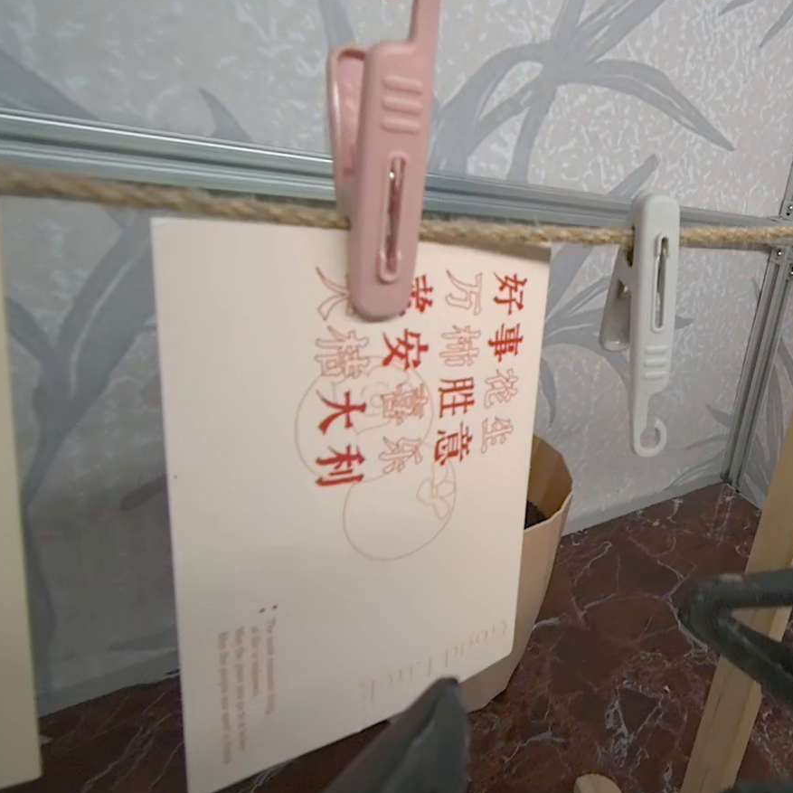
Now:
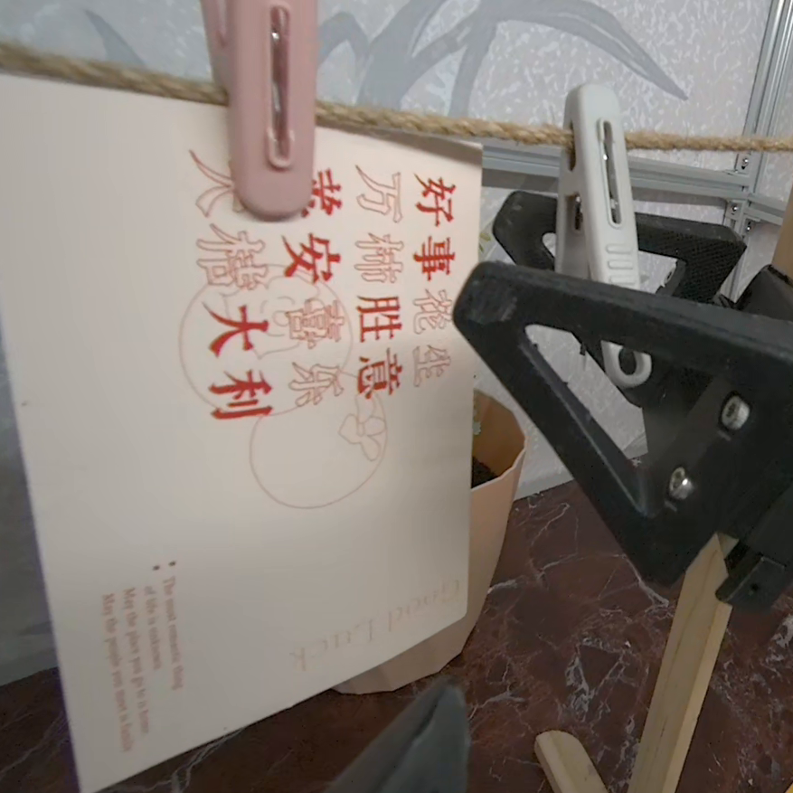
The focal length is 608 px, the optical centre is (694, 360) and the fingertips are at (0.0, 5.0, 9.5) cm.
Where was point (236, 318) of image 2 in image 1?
[341, 402]
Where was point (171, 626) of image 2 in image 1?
[269, 659]
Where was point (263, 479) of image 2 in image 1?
[352, 535]
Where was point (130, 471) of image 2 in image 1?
[249, 540]
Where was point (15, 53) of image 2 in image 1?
[191, 200]
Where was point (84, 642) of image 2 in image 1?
[202, 671]
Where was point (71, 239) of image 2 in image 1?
[220, 345]
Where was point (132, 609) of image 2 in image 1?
[240, 645]
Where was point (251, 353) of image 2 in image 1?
[351, 430]
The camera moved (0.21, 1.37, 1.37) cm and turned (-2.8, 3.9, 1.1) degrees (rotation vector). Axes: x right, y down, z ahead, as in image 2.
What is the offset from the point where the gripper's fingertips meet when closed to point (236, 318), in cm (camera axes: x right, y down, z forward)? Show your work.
Same point in image 1: (341, 402)
Lens distortion: small, but non-square pixels can throw off triangulation
Depth by eye ≈ 13.2 cm
Right of the camera = (x - centre x) * depth / focal length = (236 - 694) * 13.2 / 608 = -9.9 cm
Down from the camera = (y - centre y) * depth / focal length = (318 - 360) * 13.2 / 608 = -0.9 cm
From the fingertips = (right, down, depth) - fingertips = (-9.9, -0.9, 13.2) - (0.0, 5.0, 9.5) = (-9.9, -5.9, 3.7) cm
Is that point where the fingertips would close? no
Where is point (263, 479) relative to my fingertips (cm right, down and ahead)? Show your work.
Same point in image 1: (352, 535)
Lens distortion: small, but non-square pixels can throw off triangulation
Depth by eye ≈ 14.6 cm
Right of the camera ≈ -10.4 cm
Down from the camera ≈ 2.7 cm
From the fingertips = (right, down, depth) - fingertips = (-10.4, 2.7, 14.6) - (0.0, 5.0, 9.5) = (-10.4, -2.3, 5.1) cm
Is that point where the fingertips would close? no
